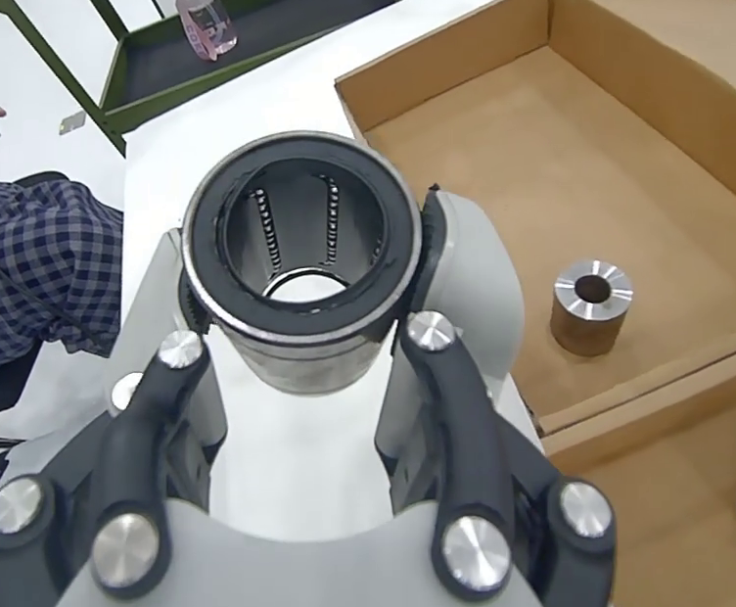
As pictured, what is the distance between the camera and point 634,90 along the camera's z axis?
13.92 inches

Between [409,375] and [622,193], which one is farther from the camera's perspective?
[622,193]

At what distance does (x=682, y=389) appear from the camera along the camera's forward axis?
0.725ft

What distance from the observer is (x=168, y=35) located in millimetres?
1034

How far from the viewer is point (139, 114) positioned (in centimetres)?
84.4

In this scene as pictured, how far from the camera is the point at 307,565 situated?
6.2 cm

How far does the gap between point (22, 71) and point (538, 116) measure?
2.780 metres

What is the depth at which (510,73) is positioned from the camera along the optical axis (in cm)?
42.2

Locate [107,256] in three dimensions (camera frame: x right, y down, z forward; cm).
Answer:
(-30.0, -5.1, 50.2)

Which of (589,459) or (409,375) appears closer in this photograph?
(409,375)

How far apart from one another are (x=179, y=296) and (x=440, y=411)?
0.060 metres

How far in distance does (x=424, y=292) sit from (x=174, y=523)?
0.207ft

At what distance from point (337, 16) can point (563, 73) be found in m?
0.680

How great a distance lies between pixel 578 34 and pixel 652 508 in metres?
0.355

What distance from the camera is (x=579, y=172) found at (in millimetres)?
356

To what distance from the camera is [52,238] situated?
462 millimetres

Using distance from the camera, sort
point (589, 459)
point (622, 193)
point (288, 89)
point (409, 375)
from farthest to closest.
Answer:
1. point (288, 89)
2. point (622, 193)
3. point (589, 459)
4. point (409, 375)

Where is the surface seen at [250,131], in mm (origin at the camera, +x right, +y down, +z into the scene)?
(-135, -192, 492)

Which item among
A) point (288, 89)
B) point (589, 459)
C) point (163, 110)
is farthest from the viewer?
point (163, 110)

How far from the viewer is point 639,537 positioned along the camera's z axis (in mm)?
257

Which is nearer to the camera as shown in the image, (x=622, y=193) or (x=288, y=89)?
(x=622, y=193)

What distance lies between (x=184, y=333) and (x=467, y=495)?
57 millimetres

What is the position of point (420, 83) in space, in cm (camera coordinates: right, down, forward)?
(4.7, -20.5, 41.6)
